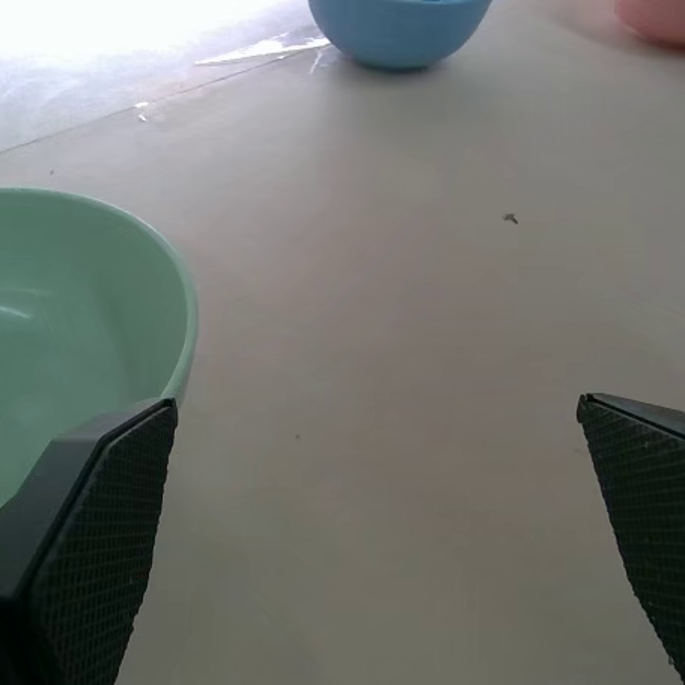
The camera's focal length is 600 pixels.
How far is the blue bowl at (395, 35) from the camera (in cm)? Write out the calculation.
Physical span ≈ 9.2 cm
Opposite edges: (325, 35), (470, 35)
Span in pixels = 470 − 325 = 145 px
Distance = focal length × physical span ÷ span in pixels = 600 × 9.2 ÷ 145 = 38.1 cm
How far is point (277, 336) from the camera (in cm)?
22.0
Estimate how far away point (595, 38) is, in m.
0.44
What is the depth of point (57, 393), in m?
0.19
